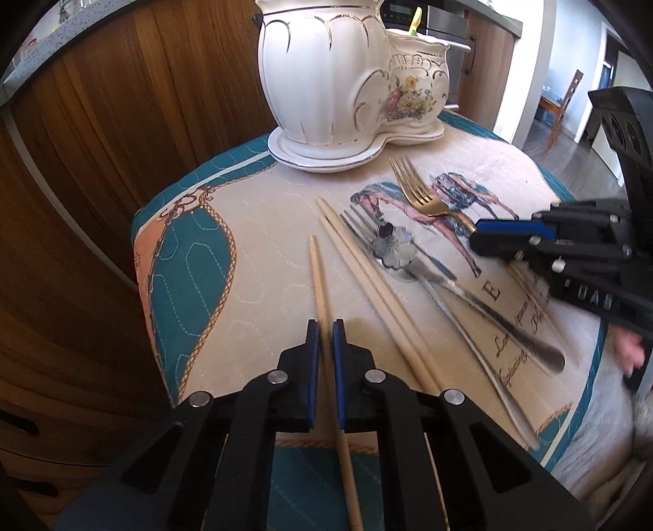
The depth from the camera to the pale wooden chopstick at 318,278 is 14.6 cm.
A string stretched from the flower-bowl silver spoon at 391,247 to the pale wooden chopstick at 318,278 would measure 4.9 cm.
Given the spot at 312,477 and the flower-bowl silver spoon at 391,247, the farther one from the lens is the flower-bowl silver spoon at 391,247.
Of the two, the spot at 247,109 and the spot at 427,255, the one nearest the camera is the spot at 427,255.
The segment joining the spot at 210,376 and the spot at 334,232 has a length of 11.6 cm.
